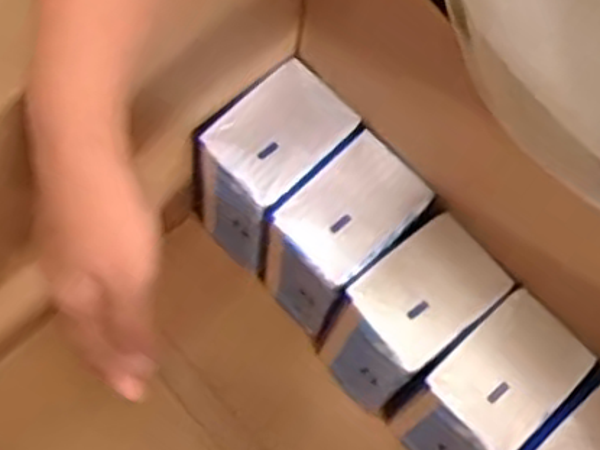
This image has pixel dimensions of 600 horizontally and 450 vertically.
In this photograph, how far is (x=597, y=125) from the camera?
241 millimetres

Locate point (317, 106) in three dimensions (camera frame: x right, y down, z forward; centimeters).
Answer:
(1.1, -7.6, 57.8)

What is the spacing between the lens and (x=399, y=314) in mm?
536

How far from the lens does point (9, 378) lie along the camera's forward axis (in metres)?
0.626

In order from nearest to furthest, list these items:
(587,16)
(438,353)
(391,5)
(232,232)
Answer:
(587,16), (391,5), (438,353), (232,232)

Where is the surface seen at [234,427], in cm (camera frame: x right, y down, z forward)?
(-4.6, 14.3, 64.1)

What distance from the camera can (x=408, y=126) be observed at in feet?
1.799

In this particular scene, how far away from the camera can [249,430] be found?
642 mm

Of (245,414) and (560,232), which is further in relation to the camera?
(245,414)

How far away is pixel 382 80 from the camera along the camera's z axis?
53.5 centimetres

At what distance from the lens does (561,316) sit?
0.541 metres

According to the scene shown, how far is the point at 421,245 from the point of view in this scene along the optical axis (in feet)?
1.815

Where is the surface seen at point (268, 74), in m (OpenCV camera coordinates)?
(-0.021, -0.097, 0.583)

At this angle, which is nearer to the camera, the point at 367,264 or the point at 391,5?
the point at 391,5

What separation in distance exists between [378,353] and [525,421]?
0.092 metres

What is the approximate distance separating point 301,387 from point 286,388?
11mm

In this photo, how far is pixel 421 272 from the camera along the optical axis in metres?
0.547

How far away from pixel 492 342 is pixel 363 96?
0.167 metres

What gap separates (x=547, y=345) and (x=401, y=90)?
17.4 centimetres

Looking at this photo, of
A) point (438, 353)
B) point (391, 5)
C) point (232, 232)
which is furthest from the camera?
point (232, 232)

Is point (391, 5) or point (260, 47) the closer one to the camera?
point (391, 5)

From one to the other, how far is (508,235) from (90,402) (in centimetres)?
31.0

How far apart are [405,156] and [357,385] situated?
167 mm
